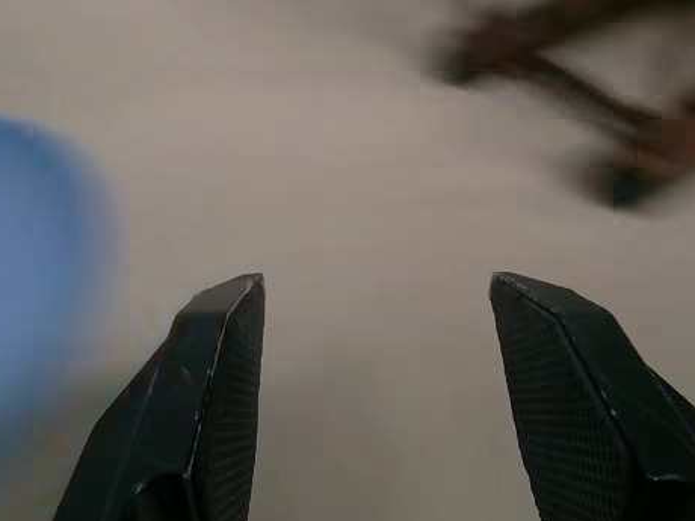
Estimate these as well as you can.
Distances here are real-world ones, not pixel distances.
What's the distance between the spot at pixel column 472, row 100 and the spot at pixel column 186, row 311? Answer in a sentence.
As the crow flies, the spot at pixel column 472, row 100 to the spot at pixel column 186, row 311 is 8.2in.
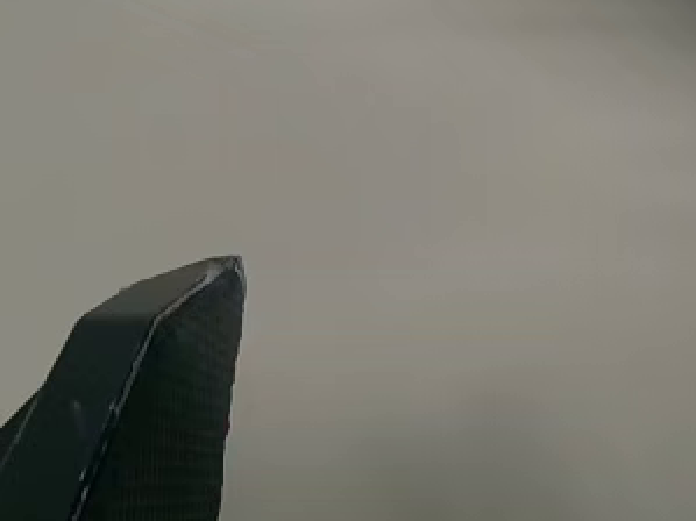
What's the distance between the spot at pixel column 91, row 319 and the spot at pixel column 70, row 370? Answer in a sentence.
As the crow flies, the spot at pixel column 91, row 319 to the spot at pixel column 70, row 370 is 0.3in.
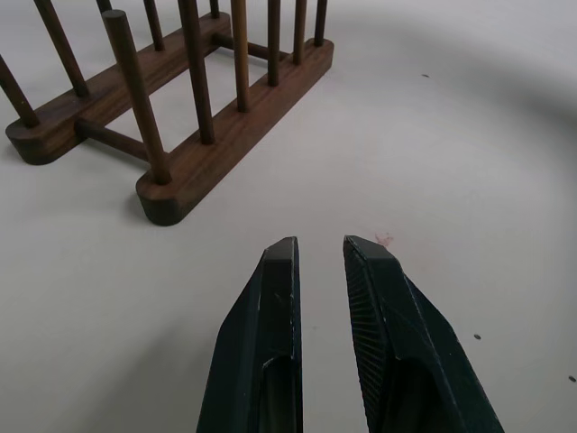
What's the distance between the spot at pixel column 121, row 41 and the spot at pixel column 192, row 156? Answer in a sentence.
As the crow flies, the spot at pixel column 121, row 41 to the spot at pixel column 192, row 156 is 2.7in.
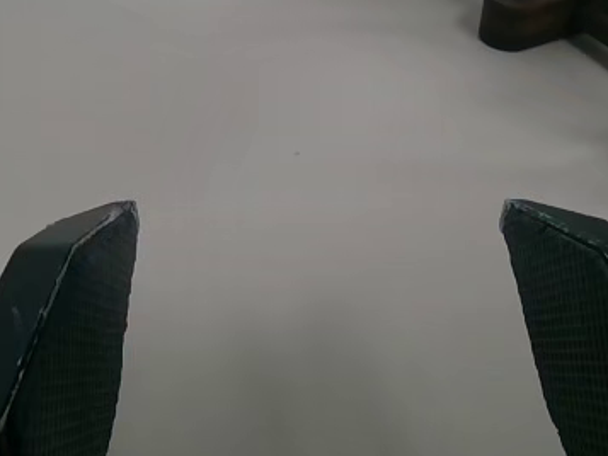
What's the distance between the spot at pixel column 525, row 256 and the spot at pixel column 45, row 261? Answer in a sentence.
As the crow flies, the spot at pixel column 525, row 256 to the spot at pixel column 45, row 261 is 2.6in.
